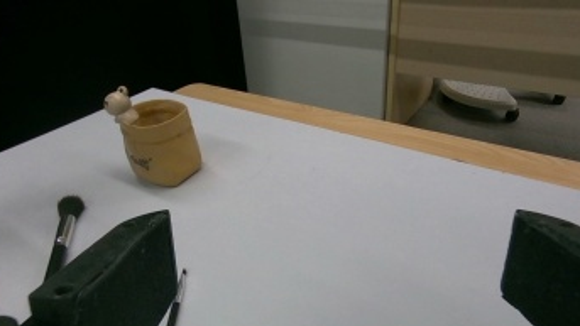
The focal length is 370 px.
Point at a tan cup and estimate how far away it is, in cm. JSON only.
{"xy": [159, 139], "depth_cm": 38.3}
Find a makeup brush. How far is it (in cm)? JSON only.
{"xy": [70, 206], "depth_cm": 38.3}
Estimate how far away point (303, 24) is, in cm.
150.3
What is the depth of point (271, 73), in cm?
170.1
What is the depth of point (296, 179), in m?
0.41
